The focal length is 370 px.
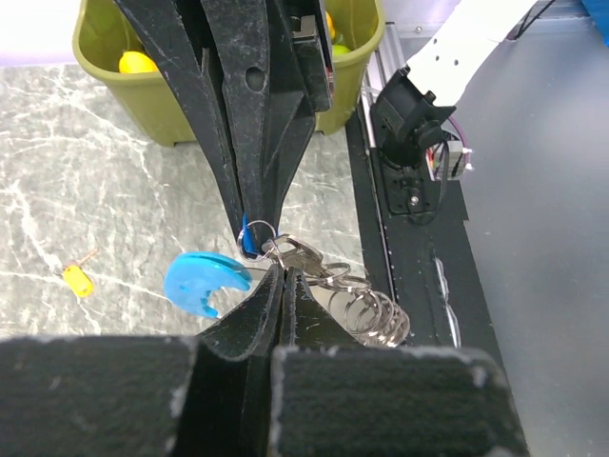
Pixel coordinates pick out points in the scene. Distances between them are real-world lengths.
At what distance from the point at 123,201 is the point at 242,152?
18.34 inches

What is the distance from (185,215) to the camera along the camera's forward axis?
1.764 feet

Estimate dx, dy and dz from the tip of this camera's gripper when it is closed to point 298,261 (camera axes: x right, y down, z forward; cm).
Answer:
(0.4, -0.4, 2.2)

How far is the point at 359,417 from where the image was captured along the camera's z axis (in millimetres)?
30

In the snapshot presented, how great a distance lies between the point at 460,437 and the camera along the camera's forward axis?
29 mm

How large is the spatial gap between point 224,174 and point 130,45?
22.27 inches

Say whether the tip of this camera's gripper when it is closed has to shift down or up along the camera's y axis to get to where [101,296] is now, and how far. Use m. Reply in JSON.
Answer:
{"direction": "down", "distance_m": 0.070}

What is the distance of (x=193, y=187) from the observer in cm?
55.6

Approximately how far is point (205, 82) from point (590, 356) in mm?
554

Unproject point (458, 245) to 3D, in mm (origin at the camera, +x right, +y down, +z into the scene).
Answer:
(216, 20, 518)

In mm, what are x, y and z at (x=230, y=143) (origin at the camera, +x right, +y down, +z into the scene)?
(-30, -36, 152)

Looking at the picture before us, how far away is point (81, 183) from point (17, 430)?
0.62 metres

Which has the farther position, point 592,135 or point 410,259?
point 592,135

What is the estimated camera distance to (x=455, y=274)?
0.50m

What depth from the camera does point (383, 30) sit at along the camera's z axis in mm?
450

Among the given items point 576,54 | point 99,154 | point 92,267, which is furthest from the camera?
point 576,54

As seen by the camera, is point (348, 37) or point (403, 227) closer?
point (403, 227)

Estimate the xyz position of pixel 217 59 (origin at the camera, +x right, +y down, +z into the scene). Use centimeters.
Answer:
(-3.2, -6.5, 14.0)

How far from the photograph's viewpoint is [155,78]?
424 mm

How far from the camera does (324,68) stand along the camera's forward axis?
167 mm

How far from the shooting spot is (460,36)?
38.5 centimetres

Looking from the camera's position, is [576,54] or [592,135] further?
[576,54]

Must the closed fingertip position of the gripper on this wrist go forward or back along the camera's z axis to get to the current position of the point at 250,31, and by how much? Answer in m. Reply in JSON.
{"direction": "back", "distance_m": 0.027}

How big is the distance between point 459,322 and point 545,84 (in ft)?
1.51

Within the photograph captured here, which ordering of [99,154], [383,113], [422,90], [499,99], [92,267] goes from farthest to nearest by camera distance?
[499,99]
[99,154]
[92,267]
[383,113]
[422,90]

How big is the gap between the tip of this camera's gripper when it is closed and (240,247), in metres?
0.03

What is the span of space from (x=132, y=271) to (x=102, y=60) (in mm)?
286
